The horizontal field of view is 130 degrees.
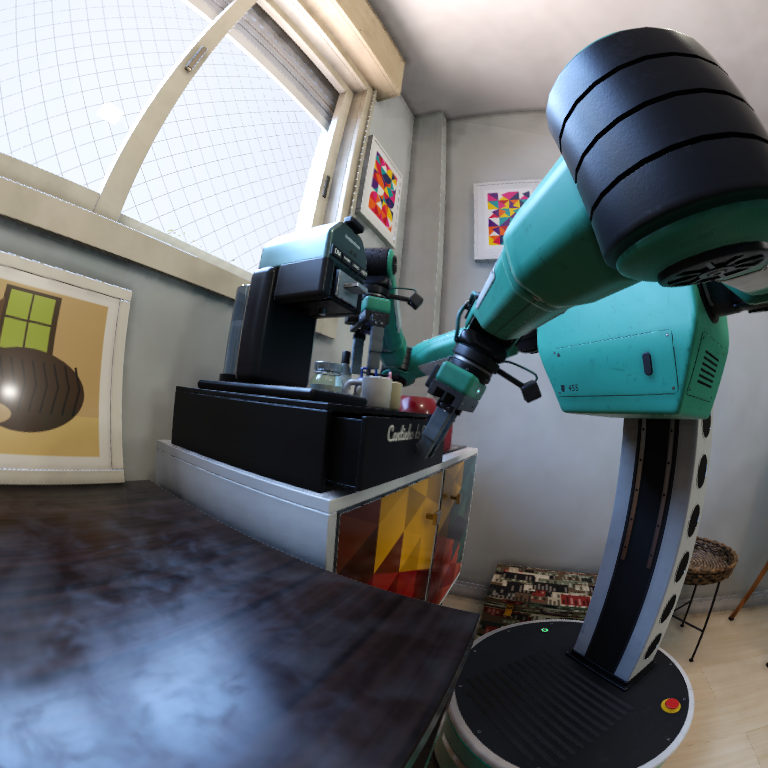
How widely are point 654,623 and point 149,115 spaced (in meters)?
1.421

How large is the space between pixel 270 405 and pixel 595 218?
1.233ft

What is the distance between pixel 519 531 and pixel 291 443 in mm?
1234

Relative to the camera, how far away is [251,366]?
46.1cm

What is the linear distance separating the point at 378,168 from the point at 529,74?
1072mm

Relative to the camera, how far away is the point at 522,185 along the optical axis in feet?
4.470

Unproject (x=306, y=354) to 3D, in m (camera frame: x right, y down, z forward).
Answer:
(-0.130, -0.050, 0.558)

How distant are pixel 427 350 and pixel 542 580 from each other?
3.250ft

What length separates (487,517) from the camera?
51.87 inches

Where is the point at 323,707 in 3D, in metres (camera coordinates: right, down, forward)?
(-0.033, 0.175, 0.122)

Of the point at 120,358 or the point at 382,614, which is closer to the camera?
the point at 382,614

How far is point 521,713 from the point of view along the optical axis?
0.373 m

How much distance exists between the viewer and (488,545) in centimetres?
129.6

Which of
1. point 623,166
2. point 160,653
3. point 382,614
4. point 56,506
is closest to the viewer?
point 623,166

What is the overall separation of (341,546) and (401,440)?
15.6cm

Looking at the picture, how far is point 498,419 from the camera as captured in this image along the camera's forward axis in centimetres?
135.3

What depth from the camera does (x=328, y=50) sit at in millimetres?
876

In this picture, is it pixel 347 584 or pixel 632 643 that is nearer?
pixel 347 584

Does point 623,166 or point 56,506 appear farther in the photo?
point 56,506

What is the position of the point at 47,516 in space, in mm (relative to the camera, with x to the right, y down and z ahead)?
(-379, 149, 224)

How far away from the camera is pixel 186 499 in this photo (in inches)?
17.55

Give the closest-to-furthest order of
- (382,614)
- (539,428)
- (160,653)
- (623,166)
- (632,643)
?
(623,166)
(160,653)
(382,614)
(632,643)
(539,428)

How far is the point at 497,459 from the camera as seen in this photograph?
133.4cm
